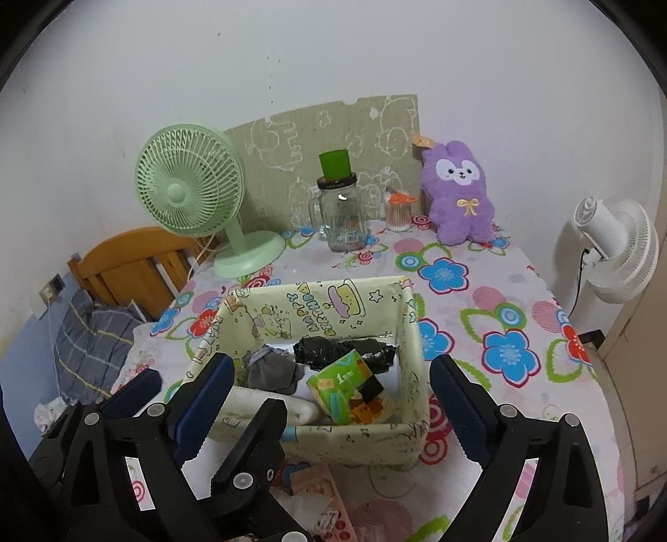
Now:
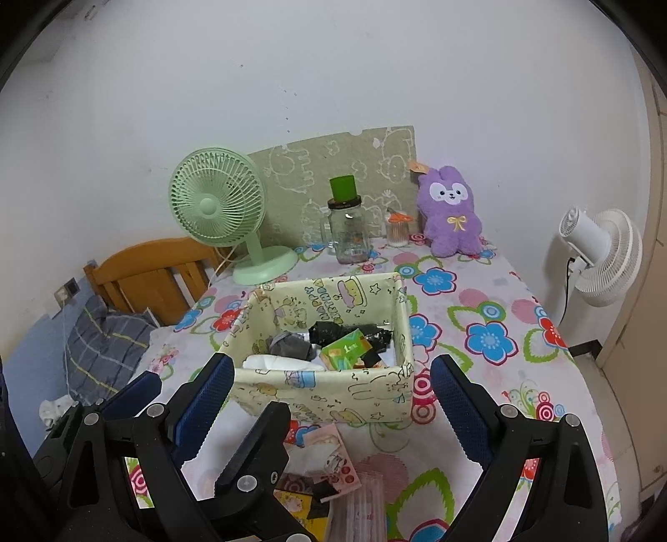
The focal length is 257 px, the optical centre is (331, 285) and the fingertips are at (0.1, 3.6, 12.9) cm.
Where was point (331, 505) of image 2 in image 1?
out of view
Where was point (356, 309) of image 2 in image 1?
[352, 319]
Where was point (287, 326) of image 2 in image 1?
[268, 337]
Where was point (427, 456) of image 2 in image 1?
[435, 502]
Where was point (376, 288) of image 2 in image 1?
[377, 295]
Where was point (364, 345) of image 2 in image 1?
[363, 372]
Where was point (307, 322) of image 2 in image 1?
[292, 333]
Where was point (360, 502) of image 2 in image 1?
out of view
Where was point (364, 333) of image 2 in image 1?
[362, 353]
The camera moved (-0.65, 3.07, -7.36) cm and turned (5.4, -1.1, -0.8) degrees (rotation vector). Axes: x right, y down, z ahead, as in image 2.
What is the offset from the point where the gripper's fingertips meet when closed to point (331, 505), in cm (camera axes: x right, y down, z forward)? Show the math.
Same point in image 1: out of view, so can't triangulate
Depth ≈ 16.2 cm
Right of the camera ≈ 0.0 cm
Down from the camera ≈ 19.1 cm
Offset = (right, down, depth) − fingertips = (0.0, 19.1, 16.2) − (0.1, 3.6, 12.9) = (-0.1, 15.5, 3.3) cm
If I closed now, would that point be between the fingertips? no
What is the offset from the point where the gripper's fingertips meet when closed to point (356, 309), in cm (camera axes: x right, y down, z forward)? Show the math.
Same point in image 1: (352, 319)
Lens distortion: small
Corrected for the turn = (352, 319) rotated by (-5.4, 1.1, 0.8) degrees = (357, 344)
Disparity in y = 344 − 309 = 35 px
Pixels from centre = 344 − 285 = 59 px
Depth = (focal length × move down − pixels from centre × move ahead) ÷ disparity = (257 × 3.07 − 59 × (-7.36)) ÷ 35 = (788.99 − (-434.24)) ÷ 35 = 1223.23 ÷ 35 = 34.9 cm
Right of the camera = (x − centre x) × depth ÷ focal length = (356 − 331) × 34.9 ÷ 257 = 3.4 cm
Down from the camera = (y − centre y) × depth ÷ focal length = (309 − 285) × 34.9 ÷ 257 = 3.3 cm
Offset = (right, down, depth) − fingertips = (3.4, 3.3, 34.9) − (0.1, 3.6, 12.9) = (3.3, -0.3, 22.0) cm
If I closed now, would that point be between the fingertips? no
